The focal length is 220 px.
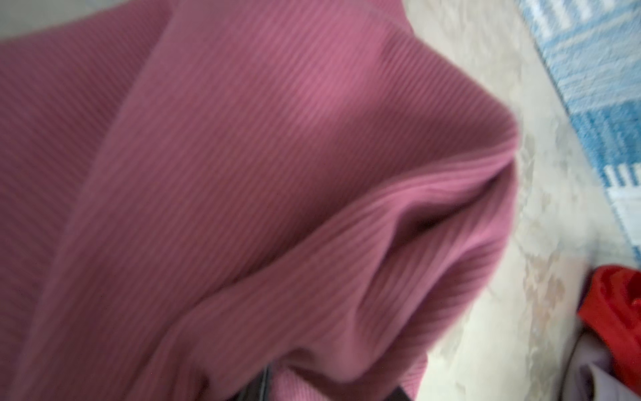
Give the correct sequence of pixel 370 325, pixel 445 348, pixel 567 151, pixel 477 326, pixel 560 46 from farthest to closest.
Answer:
pixel 567 151
pixel 560 46
pixel 477 326
pixel 445 348
pixel 370 325

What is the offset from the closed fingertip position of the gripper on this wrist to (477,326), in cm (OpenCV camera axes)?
(14.8, 5.7, 10.1)

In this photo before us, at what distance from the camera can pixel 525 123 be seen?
0.756ft

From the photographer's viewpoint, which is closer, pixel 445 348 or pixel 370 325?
pixel 370 325

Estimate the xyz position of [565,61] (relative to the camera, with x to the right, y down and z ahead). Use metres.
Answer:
(0.301, -0.144, 0.263)

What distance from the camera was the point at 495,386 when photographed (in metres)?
0.210

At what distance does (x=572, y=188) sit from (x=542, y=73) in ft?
0.499

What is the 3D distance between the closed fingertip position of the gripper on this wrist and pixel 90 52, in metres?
0.115

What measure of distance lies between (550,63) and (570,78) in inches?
1.40

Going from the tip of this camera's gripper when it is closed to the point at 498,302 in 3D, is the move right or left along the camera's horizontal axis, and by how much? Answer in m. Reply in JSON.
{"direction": "right", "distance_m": 0.180}

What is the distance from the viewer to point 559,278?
10.97 inches

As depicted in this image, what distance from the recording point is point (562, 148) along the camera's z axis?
27.7 cm

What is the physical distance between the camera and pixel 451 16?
0.171 metres

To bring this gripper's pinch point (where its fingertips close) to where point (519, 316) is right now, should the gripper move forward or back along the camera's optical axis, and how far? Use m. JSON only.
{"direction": "forward", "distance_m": 0.136}

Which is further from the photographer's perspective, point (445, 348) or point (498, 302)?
point (498, 302)

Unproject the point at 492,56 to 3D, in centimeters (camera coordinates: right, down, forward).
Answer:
(16.4, -11.4, 20.0)

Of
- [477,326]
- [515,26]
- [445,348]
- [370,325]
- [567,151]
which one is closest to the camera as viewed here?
[370,325]

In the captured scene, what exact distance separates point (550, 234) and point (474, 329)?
16.9 centimetres

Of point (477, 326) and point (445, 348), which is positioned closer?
point (445, 348)

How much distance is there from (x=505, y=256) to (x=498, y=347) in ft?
0.263

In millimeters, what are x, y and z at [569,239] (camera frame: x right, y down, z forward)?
(339, 55, 292)

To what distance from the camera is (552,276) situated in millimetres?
269

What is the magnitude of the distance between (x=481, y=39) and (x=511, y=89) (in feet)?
0.199

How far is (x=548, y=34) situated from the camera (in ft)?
0.811

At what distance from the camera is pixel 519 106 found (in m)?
0.223

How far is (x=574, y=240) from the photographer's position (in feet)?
0.989
